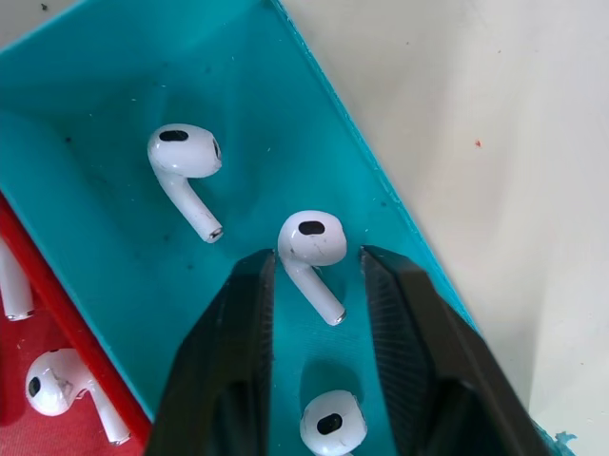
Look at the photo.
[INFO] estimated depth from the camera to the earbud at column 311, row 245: 10.1 centimetres
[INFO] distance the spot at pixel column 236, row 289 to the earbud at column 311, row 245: 3.0 centimetres
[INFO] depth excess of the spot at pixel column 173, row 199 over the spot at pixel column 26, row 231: 2.3 centimetres
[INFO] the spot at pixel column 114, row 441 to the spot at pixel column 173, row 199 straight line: 7.4 centimetres
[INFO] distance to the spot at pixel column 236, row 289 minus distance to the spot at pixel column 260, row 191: -3.8 centimetres
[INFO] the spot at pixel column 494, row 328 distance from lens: 12.0 centimetres
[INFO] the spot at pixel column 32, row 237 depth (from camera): 7.9 centimetres
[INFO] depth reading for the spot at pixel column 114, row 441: 11.0 centimetres
